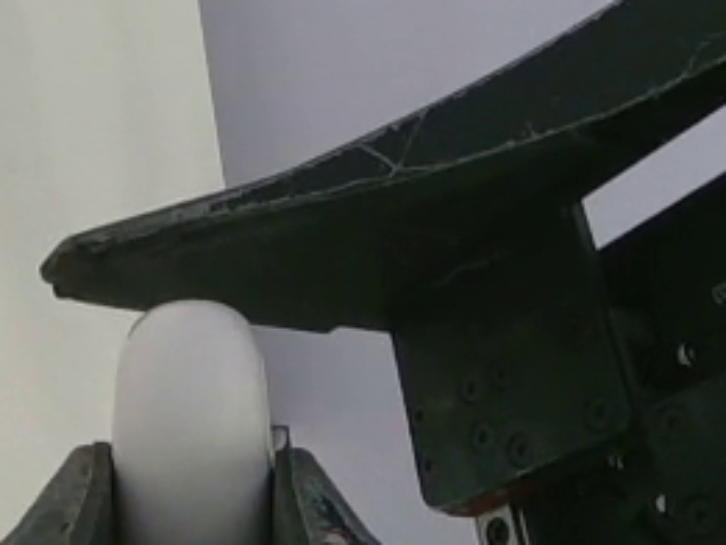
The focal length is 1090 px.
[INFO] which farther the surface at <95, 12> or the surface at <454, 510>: The surface at <95, 12>.
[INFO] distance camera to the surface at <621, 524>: 19.2 cm.
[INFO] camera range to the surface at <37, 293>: 43.7 cm.
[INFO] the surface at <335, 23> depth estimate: 75.5 cm.
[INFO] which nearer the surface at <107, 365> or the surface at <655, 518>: The surface at <655, 518>.
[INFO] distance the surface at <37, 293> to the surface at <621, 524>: 30.5 cm.
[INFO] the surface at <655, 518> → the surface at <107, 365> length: 36.5 cm.
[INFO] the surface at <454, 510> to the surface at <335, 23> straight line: 58.7 cm.
